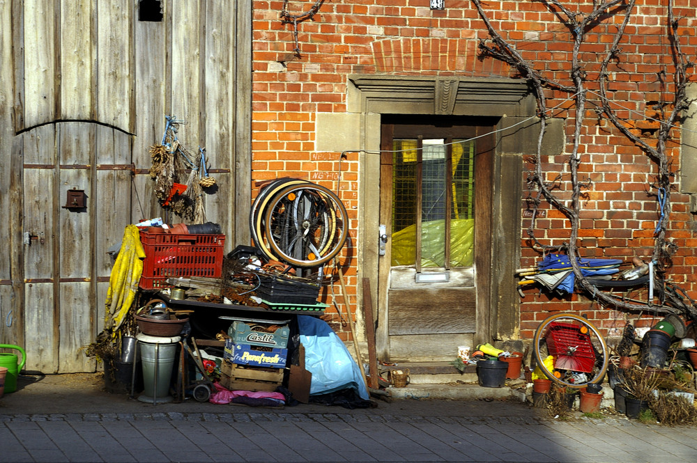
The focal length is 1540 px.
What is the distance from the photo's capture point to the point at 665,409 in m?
13.5

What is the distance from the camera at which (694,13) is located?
50.9 ft

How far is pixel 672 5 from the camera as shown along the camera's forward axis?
15.4 meters

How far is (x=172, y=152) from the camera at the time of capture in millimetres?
13930

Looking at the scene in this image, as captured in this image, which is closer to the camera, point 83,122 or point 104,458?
point 104,458

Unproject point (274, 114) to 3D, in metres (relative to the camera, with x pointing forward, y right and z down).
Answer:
(14.37, -0.69, -1.10)

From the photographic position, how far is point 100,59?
13.9m

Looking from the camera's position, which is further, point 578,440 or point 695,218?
point 695,218

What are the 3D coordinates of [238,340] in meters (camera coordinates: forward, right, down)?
(12.89, -0.93, 0.91)

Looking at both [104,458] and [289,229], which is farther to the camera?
[289,229]

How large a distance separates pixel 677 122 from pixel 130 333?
6017 millimetres

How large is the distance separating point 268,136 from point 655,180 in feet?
13.4

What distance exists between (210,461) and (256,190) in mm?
4611

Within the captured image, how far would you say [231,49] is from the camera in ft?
46.9

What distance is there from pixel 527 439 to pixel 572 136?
417 centimetres

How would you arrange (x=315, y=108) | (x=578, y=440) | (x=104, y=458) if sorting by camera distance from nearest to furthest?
(x=104, y=458) < (x=578, y=440) < (x=315, y=108)

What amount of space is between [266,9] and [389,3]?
4.02ft

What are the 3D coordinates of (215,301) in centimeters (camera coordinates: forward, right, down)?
(1287, -111, 58)

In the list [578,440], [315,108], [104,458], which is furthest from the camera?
[315,108]

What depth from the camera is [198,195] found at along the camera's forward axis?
46.8ft

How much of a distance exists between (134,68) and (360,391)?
359 centimetres

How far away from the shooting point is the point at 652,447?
40.0ft

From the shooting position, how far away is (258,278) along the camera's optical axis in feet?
42.6
